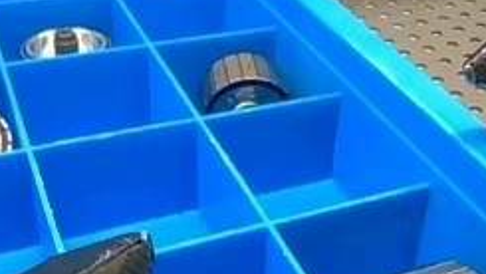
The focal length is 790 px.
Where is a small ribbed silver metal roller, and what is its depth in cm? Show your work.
Position in the image: (243, 78)
Endpoints: (203, 86), (276, 74)
Apparent size = √((276 - 203)² + (86 - 74)²) = 74 px
True size ≈ 2.7 cm
Distance from the camera = focal length × true size / apparent size = 790 × 2.7 / 74 = 28.8 cm
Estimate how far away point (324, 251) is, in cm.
22.6
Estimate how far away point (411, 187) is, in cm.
22.9
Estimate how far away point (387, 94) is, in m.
0.245
